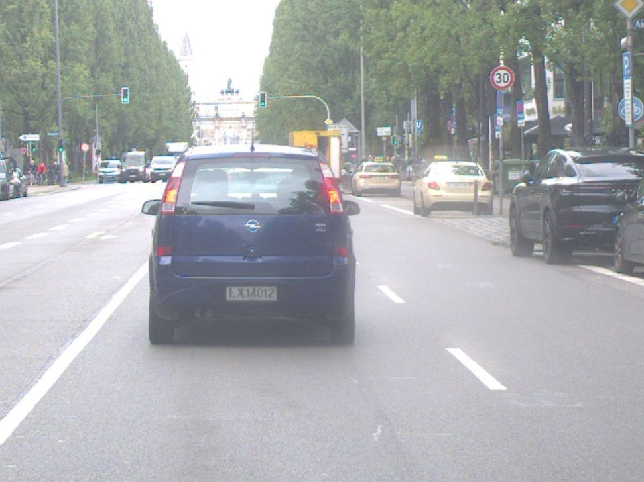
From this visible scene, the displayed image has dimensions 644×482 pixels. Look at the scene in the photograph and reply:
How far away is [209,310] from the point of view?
57.4ft

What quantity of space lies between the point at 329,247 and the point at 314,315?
0.73 m

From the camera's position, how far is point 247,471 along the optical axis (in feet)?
36.4

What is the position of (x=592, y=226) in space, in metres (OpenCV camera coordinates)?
(3.76, -0.21, 31.69)

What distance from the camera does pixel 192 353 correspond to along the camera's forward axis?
57.6 feet

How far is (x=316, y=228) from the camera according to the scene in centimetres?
1747

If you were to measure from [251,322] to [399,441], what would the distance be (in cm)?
591

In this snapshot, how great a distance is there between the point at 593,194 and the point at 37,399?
60.4 feet

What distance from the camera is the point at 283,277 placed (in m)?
17.4

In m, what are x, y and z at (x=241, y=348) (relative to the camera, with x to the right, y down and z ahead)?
(-0.64, 0.84, 17.86)

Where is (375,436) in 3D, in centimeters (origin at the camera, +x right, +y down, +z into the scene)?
(29, 107, 1248)

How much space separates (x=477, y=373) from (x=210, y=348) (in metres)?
2.60

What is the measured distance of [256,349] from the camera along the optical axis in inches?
704

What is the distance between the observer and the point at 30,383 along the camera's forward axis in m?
15.0

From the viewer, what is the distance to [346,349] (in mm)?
17777

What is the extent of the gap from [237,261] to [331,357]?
1017 mm

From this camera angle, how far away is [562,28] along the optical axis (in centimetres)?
6281
